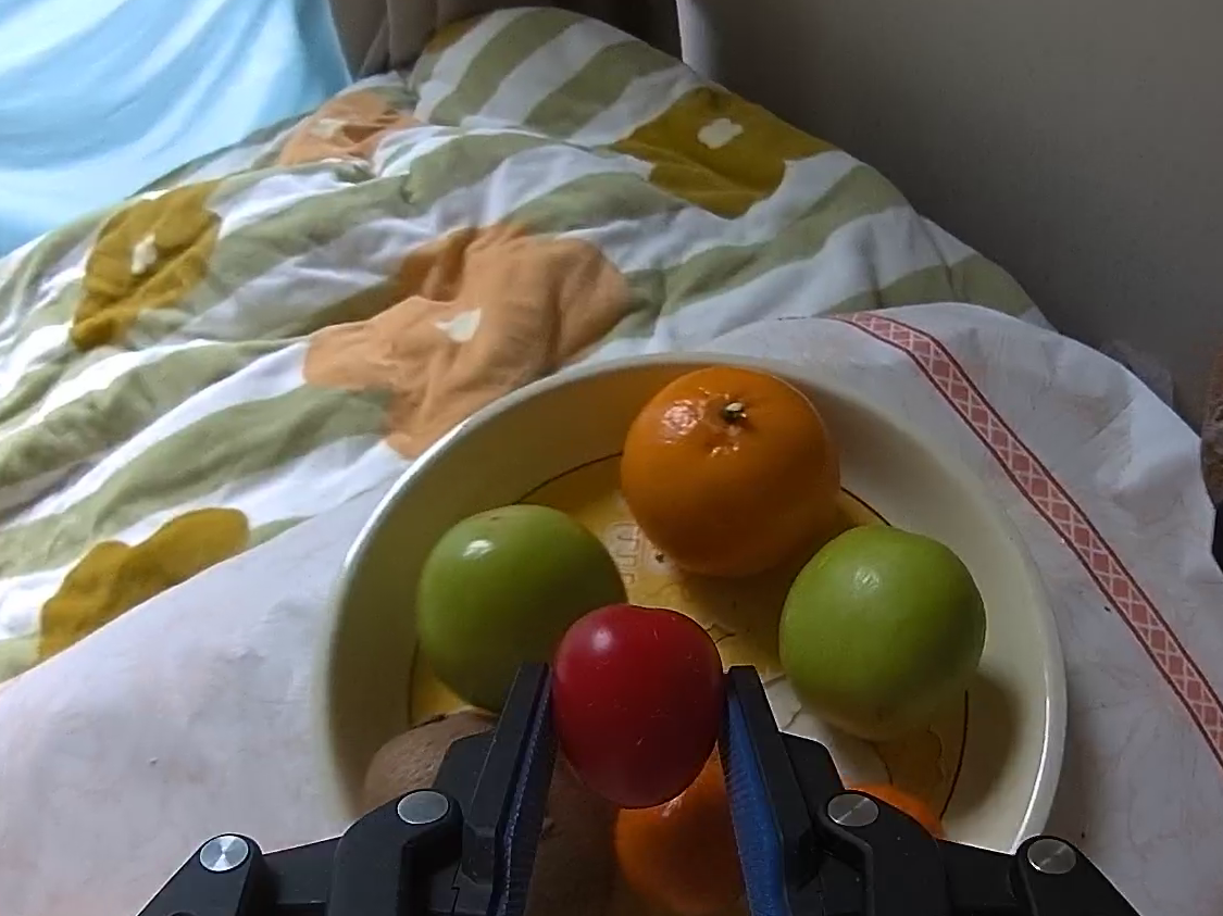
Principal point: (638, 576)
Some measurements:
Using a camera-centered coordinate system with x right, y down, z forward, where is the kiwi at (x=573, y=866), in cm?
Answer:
(-1.4, 7.5, 12.8)
